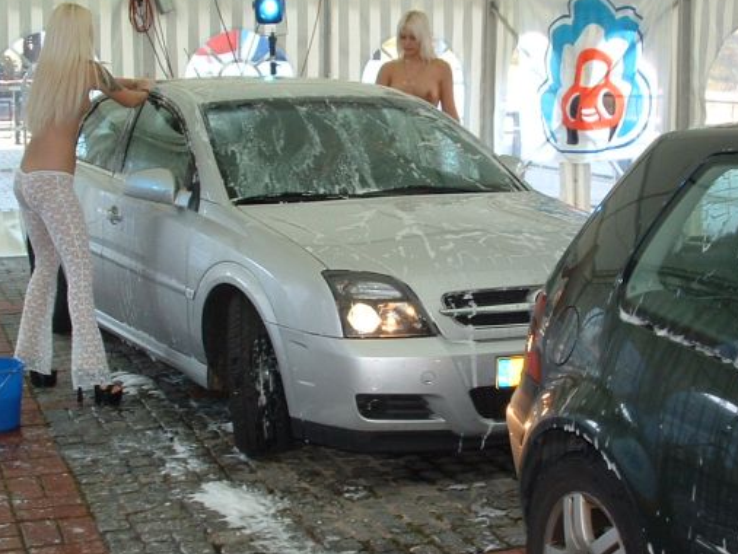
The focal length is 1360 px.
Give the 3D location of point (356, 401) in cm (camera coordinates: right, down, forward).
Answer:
(-5, 50, 546)

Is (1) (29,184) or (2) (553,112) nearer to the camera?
(1) (29,184)

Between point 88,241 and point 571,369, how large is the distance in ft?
12.9

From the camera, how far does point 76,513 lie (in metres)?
5.46

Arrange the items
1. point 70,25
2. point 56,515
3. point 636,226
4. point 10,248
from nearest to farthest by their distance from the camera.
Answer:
point 636,226 < point 56,515 < point 70,25 < point 10,248

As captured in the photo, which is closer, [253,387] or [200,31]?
[253,387]

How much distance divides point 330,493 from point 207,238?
139 centimetres

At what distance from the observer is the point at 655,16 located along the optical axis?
1097 cm

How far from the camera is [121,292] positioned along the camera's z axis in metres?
7.43

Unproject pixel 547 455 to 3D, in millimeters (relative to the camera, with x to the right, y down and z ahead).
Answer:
(503, 503, 3808)

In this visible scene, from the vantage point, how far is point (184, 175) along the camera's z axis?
6772 millimetres

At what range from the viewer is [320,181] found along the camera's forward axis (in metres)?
6.62

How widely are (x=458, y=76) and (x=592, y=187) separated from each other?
2.13 meters

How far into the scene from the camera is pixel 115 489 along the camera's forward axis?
5.78m

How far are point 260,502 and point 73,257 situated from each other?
6.60 ft

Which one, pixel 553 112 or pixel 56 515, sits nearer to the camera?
pixel 56 515

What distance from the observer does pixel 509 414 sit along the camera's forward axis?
413 centimetres

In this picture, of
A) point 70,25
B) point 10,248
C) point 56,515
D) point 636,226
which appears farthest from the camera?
point 10,248

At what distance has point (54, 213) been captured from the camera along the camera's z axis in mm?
6936

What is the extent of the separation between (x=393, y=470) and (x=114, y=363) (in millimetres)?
2663

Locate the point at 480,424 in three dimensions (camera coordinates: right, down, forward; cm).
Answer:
(45, 60, 549)

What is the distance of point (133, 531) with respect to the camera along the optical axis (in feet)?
17.2

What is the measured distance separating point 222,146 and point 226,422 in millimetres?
1373
